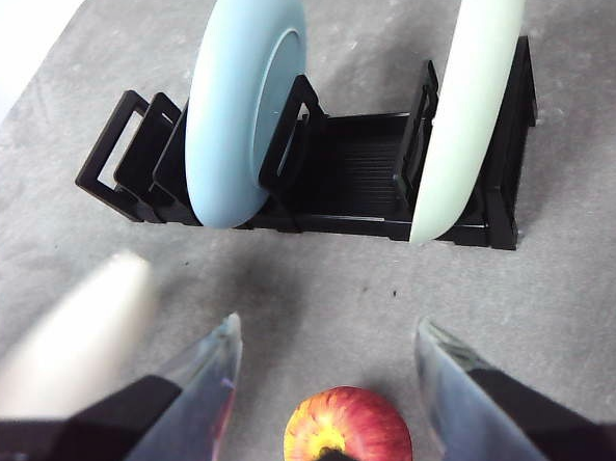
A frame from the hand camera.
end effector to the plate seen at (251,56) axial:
19 cm
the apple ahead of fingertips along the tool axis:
9 cm
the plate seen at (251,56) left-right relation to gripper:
Left
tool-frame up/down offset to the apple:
Down: 11 cm
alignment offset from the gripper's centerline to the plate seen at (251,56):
Left: 5 cm, up: 7 cm
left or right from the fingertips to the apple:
Right
